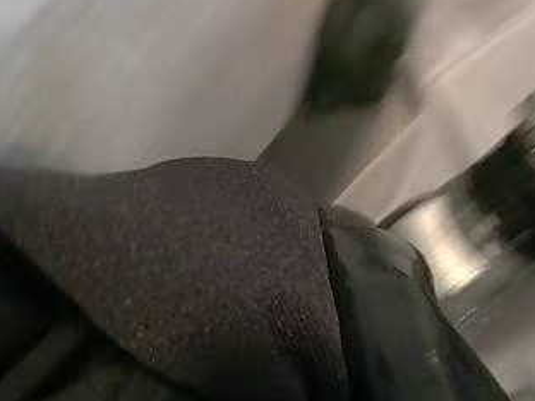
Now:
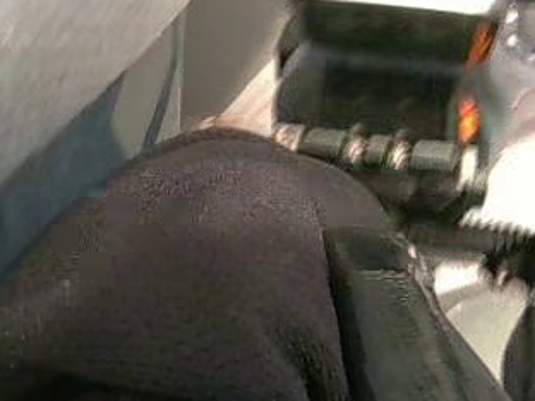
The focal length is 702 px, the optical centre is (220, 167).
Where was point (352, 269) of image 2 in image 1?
on the gripper
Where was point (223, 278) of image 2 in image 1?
on the gripper
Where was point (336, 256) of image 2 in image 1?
on the gripper
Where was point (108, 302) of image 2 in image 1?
on the gripper
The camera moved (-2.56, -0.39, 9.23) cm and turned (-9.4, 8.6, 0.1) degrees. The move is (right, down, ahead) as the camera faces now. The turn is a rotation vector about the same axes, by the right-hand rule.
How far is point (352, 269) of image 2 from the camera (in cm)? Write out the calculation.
Same point in image 1: it moves with the camera, so can't triangulate
Depth ≈ 8.0 cm
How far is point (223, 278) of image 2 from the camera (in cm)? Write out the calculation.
Same point in image 1: it moves with the camera, so can't triangulate
Depth ≈ 7.0 cm
